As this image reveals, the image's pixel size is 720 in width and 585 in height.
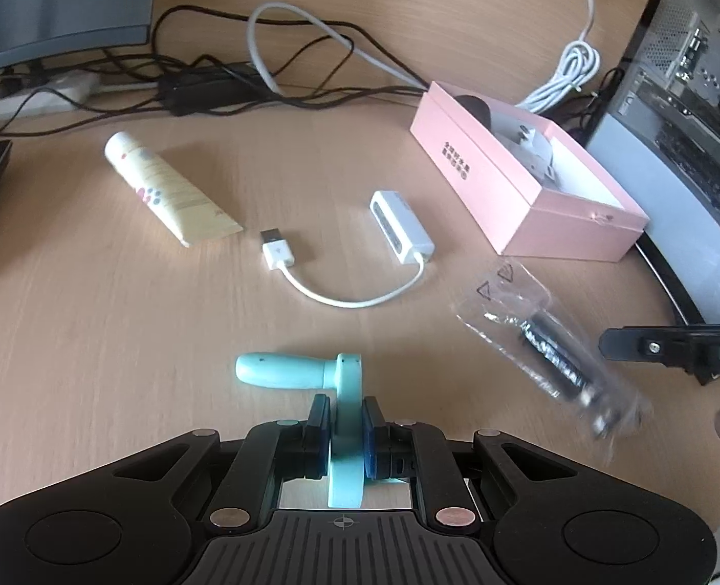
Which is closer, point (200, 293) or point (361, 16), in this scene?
point (200, 293)

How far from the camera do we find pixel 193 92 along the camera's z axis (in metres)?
0.31

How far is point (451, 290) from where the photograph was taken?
0.25m

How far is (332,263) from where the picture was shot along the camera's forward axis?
23.3 centimetres

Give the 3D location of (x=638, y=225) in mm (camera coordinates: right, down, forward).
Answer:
(290, -73, 316)

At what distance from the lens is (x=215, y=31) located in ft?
1.09

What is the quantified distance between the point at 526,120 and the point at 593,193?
0.12 meters

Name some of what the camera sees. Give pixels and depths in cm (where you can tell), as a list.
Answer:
- wooden desk [85,365]: 14.7 cm
- mint-green crank-shaped handle [285,371]: 16.4 cm
- clear plastic bag [553,352]
- computer case [689,104]
- white USB adapter [400,227]: 24.7 cm
- cream tube [167,191]: 21.1 cm

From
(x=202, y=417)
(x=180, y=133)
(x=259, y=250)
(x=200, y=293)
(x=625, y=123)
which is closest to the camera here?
(x=202, y=417)

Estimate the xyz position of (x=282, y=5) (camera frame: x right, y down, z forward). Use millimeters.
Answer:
(-76, -301, 310)

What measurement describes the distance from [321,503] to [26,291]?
7.79 inches

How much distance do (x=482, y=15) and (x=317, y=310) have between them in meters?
0.43

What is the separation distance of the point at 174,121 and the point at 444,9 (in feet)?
1.10

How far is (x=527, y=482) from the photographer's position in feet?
0.22

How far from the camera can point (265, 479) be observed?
0.07 m

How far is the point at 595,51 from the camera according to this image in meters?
0.36

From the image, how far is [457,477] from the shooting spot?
0.07 metres

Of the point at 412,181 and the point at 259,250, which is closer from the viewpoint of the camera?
the point at 259,250
